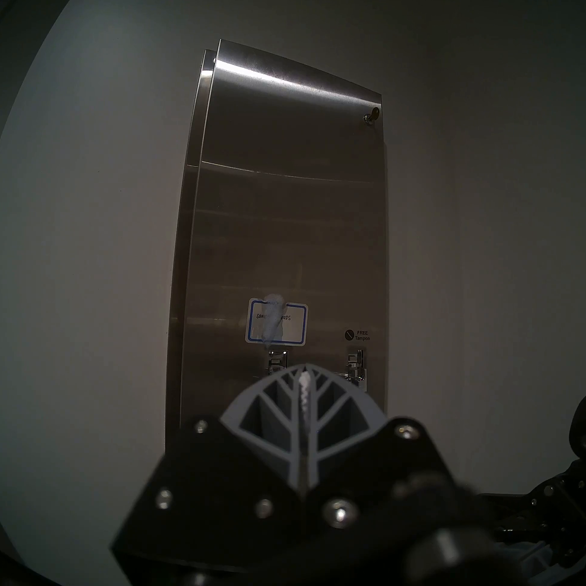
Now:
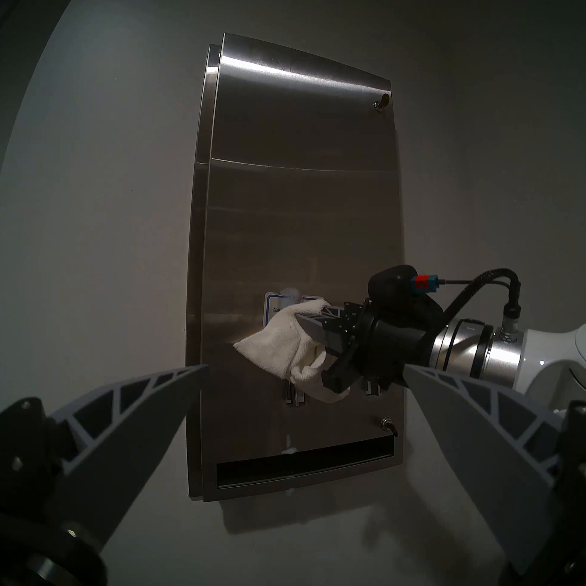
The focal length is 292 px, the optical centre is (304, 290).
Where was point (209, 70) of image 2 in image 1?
[203, 74]
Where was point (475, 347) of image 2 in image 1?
moved
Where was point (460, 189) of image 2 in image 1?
[445, 203]
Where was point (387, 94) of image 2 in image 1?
[377, 108]
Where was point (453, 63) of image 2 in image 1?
[444, 78]
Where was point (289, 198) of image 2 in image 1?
[277, 205]
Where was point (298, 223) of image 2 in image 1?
[285, 230]
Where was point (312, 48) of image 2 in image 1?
[306, 58]
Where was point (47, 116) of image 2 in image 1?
[39, 111]
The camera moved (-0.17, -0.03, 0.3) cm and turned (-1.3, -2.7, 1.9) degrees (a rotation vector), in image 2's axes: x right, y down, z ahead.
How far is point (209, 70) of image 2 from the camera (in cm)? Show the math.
In image 1: (203, 74)
Lens distortion: too large to triangulate
Estimated depth ~ 40.2 cm
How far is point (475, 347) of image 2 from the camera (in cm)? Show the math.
In image 1: it moved, so can't triangulate
Estimated depth ~ 22.4 cm
